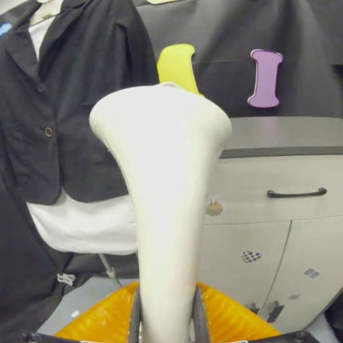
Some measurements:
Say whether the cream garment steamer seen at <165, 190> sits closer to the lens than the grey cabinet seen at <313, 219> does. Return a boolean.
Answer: true
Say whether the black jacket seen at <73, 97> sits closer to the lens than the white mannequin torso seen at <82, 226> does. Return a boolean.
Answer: true
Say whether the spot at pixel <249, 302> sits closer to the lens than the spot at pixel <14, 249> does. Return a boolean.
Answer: true
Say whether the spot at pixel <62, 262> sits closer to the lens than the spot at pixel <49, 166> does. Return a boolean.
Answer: false
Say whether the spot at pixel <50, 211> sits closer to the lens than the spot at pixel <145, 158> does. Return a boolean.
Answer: false
